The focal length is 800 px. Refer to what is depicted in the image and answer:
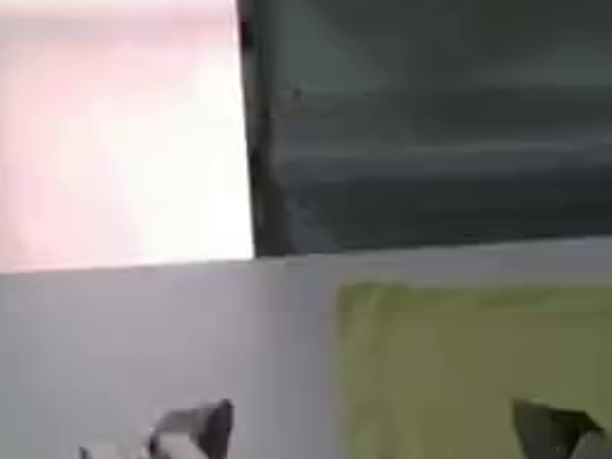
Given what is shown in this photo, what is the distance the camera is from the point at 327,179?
1107 mm

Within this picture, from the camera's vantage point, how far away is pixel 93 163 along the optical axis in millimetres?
1691

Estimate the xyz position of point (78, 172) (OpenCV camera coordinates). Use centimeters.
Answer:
(-48.0, -12.1, 170.0)

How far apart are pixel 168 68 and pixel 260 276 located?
3.842ft

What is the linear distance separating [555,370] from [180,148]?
135.5 centimetres

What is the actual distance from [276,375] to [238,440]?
0.057 meters

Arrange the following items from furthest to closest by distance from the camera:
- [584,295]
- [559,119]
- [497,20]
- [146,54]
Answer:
[146,54], [497,20], [559,119], [584,295]

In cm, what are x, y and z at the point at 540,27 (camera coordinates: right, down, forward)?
(42.0, -36.2, 141.4)

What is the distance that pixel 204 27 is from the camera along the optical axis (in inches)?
62.50

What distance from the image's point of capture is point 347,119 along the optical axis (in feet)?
4.176

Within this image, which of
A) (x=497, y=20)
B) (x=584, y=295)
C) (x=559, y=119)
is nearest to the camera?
(x=584, y=295)

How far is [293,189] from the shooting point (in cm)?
145.6

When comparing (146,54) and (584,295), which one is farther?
(146,54)

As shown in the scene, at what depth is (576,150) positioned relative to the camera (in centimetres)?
110.1

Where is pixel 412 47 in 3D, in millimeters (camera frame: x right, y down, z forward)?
(190, -325, 1417)

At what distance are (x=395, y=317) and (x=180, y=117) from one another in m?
1.263

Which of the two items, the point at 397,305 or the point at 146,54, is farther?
the point at 146,54

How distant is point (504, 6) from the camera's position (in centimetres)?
140.0

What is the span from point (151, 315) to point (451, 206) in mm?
1073

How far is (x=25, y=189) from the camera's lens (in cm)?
171.7

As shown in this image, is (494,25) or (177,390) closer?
(177,390)

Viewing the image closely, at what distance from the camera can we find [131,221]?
1.728 m

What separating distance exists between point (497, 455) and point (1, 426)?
226mm
